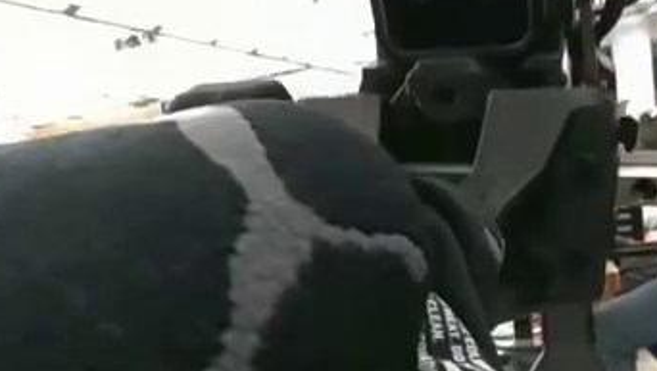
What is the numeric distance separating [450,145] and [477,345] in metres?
0.12

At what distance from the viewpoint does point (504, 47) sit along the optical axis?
0.642ft

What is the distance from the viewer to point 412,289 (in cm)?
6.9

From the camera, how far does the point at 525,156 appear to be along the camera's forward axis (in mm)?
161

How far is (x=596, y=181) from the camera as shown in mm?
164

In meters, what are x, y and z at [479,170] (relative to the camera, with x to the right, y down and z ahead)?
(0.037, -0.003, 0.161)

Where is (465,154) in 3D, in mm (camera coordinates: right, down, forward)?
(40, -9, 193)

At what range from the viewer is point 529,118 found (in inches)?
6.45

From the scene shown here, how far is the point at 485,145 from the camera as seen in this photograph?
0.540ft

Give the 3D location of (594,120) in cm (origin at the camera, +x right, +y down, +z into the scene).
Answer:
(6.4, -1.5, 16.1)

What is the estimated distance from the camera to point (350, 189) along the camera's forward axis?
6.6 cm

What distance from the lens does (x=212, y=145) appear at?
65 millimetres

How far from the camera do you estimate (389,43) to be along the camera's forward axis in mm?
201
